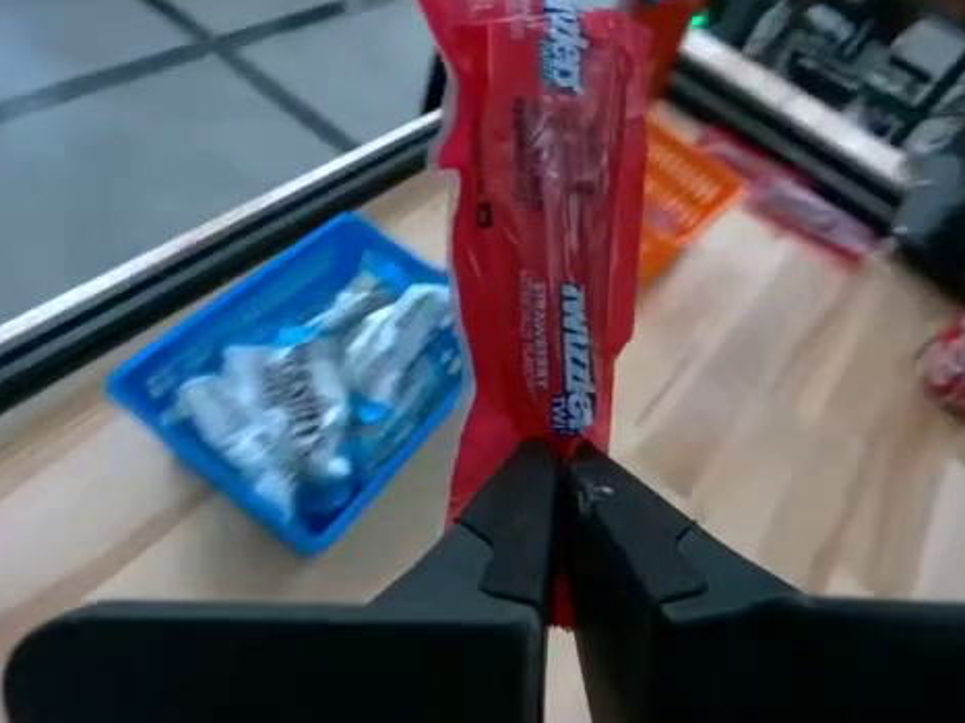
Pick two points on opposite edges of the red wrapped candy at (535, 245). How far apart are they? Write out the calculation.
Physical size ≈ 3.2 cm
Endpoints: (449, 251), (638, 240)
Apparent size = √((638 - 449)² + (251 - 240)²) = 189 px
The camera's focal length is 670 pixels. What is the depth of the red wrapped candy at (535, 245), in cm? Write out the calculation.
Distance from the camera = focal length · physical size / apparent size = 670 · 3.2 / 189 = 11.3 cm
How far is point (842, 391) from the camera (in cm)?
46.4
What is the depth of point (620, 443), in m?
0.39
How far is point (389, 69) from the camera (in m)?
2.12
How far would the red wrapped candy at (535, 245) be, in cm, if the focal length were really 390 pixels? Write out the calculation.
Distance from the camera = focal length · physical size / apparent size = 390 · 3.2 / 189 = 6.6 cm
